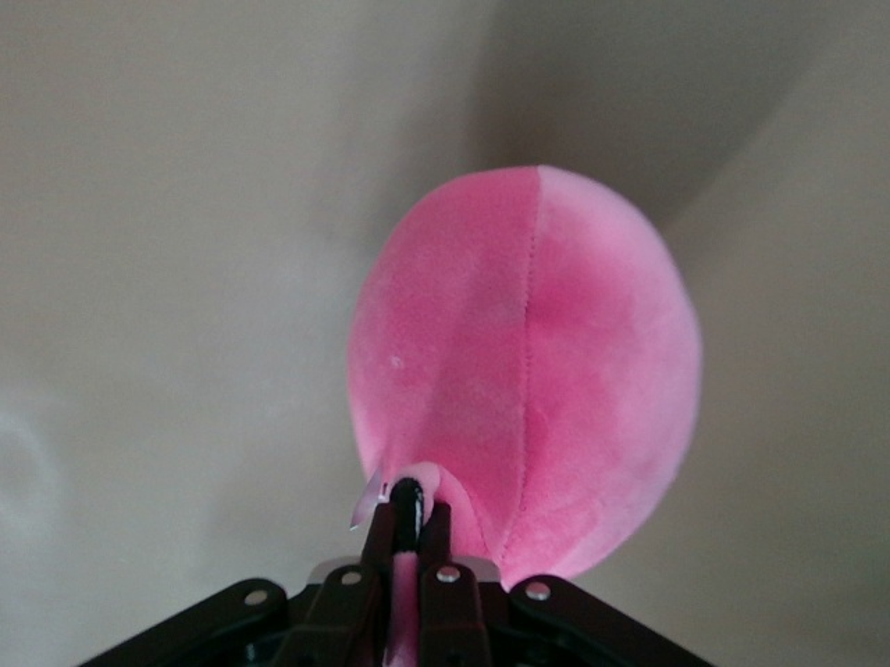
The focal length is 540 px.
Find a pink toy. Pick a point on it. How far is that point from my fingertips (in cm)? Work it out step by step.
Where the fingertips would meet: at (412, 531), depth ≈ 16.4 cm
Pink toy: at (526, 350), depth ≈ 17.8 cm
Ahead = object depth − fingertip depth = 17.8 − 16.4 = 1.4 cm
Right of the fingertips ≈ 3.7 cm
Down from the fingertips ≈ -5.5 cm
Straight-line distance = √(ahead² + right² + down²) = √(1.4² + 3.7² + (-5.5)²) = 6.8 cm
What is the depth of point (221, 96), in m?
0.326
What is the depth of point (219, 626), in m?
0.100
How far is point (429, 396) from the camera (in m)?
0.180
